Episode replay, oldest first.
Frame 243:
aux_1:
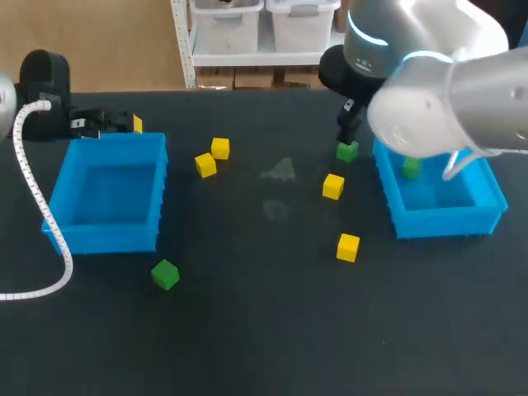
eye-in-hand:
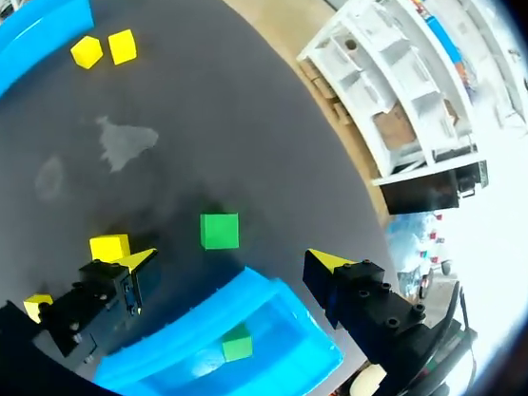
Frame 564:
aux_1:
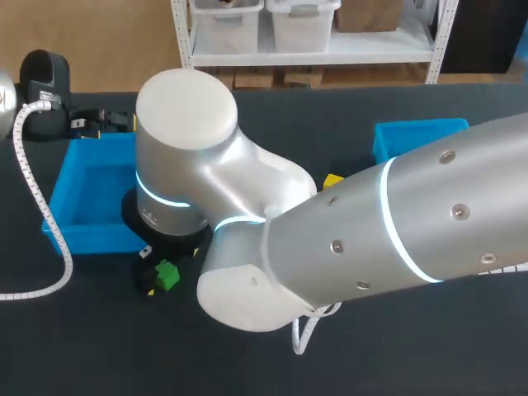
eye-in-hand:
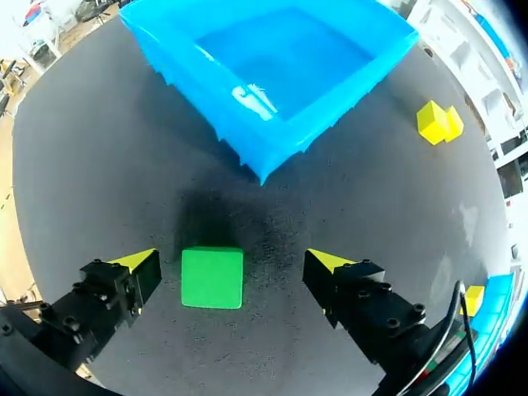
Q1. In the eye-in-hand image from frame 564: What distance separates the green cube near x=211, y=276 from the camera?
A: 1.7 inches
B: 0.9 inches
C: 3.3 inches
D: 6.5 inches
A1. C

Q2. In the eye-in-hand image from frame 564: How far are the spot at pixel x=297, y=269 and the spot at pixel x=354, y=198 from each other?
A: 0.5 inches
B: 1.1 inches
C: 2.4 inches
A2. C

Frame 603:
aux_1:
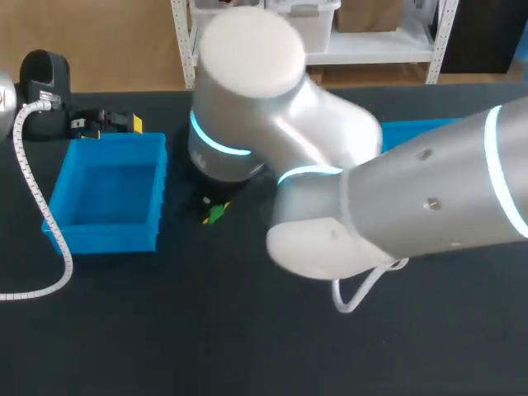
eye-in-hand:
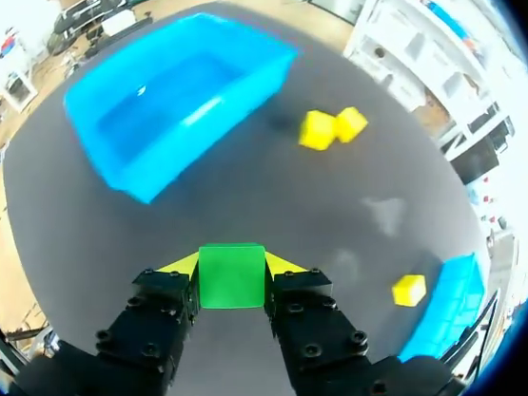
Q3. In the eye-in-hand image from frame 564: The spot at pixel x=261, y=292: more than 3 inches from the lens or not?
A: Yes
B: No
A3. A

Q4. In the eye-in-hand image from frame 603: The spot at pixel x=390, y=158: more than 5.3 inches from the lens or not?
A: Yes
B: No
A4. A

